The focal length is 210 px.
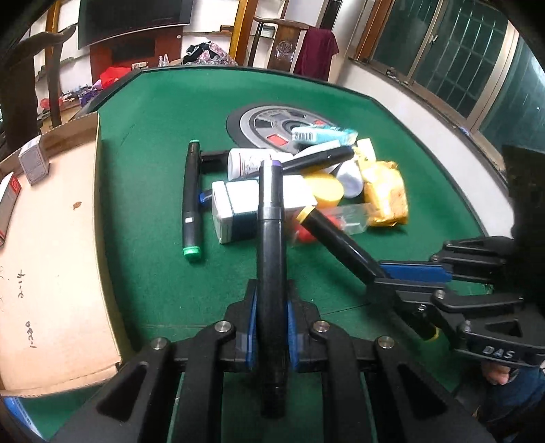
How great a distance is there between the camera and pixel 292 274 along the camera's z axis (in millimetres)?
158

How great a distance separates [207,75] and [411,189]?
53.7 cm

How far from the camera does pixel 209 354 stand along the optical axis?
0.060 meters

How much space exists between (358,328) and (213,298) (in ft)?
0.365

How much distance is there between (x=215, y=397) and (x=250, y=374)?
0.077m

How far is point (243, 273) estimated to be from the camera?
150 mm

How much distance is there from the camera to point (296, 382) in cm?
10.8

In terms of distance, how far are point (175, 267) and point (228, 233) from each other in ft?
0.156

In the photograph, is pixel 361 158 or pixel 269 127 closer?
pixel 361 158

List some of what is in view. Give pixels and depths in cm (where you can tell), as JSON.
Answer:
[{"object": "yellow tub", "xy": [327, 190], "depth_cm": 17.6}, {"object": "green felt table", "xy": [153, 240], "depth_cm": 14.9}, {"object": "cardboard tray", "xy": [50, 256]}, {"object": "green-capped marker", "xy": [190, 201], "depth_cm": 16.5}, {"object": "purple cap", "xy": [269, 218], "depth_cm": 10.8}]

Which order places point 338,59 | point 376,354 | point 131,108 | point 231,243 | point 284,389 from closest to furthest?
point 376,354 < point 284,389 < point 231,243 < point 131,108 < point 338,59

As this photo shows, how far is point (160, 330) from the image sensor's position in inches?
4.34

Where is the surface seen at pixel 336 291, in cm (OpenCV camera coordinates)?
(5.1, 5.5, 15.6)

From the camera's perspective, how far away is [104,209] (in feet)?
0.500

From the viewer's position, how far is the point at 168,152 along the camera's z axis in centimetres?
21.7

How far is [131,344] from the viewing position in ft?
0.321

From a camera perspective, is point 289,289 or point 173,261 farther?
point 173,261

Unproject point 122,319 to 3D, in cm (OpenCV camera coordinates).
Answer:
(-10.3, 6.6, 10.6)
